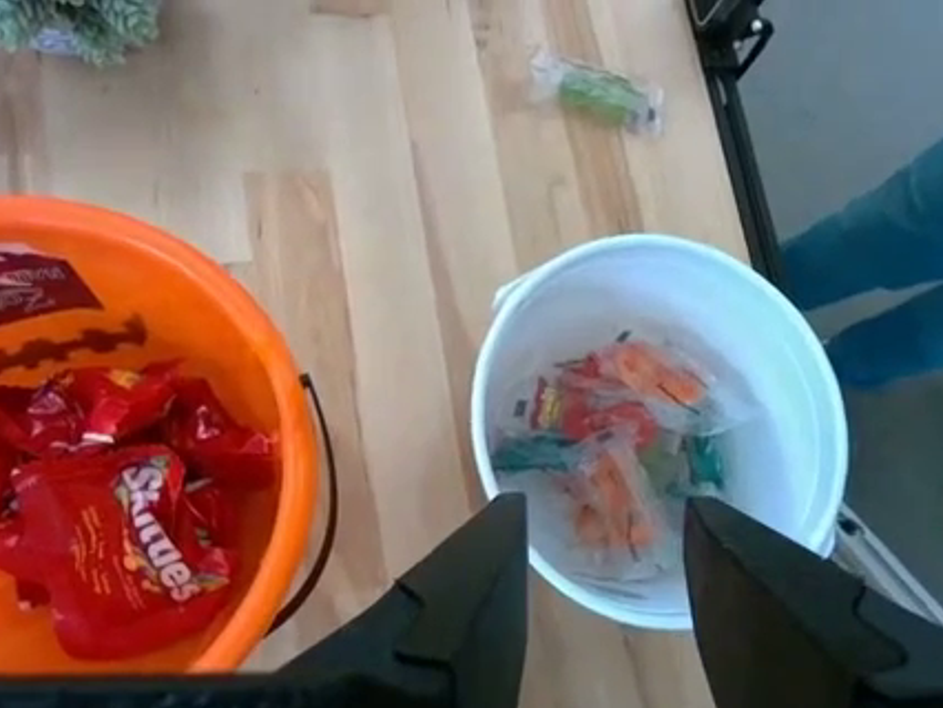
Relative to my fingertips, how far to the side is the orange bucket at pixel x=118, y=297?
0.161 meters to the left
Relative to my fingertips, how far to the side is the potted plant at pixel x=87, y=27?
0.196 meters to the left
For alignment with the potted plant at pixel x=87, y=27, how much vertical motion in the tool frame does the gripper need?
0.099 meters up
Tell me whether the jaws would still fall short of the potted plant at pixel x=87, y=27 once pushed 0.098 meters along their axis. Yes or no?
yes
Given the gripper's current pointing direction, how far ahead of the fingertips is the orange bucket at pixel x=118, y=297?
0.151 meters
